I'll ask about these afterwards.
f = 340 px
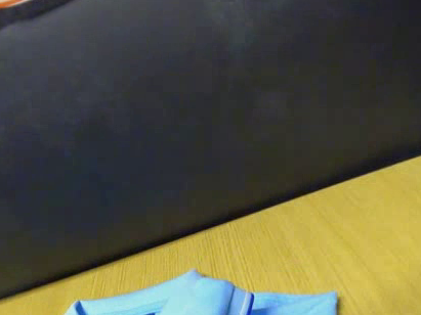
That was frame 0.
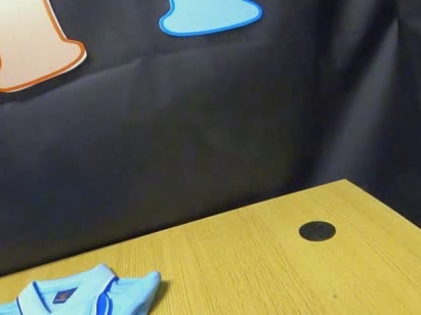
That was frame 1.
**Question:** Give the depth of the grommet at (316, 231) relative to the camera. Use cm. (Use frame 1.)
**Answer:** Around 44.3 cm.

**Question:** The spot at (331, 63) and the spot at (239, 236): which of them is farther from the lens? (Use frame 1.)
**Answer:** The spot at (331, 63).

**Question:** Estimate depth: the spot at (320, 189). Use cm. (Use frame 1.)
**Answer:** Around 57.6 cm.

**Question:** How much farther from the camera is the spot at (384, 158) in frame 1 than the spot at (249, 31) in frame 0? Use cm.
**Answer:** 36.6 cm.

